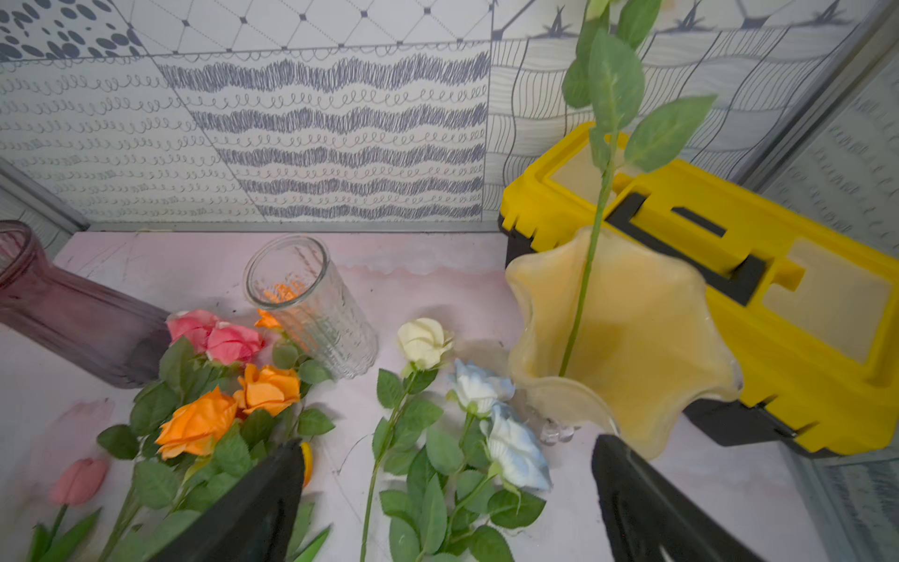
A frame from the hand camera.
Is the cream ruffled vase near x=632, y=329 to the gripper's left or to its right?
right
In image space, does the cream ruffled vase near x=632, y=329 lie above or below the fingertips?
above
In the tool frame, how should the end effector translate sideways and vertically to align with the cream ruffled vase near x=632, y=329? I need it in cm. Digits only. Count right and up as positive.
(15.8, -7.1)
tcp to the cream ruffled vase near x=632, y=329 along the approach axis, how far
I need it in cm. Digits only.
15.8
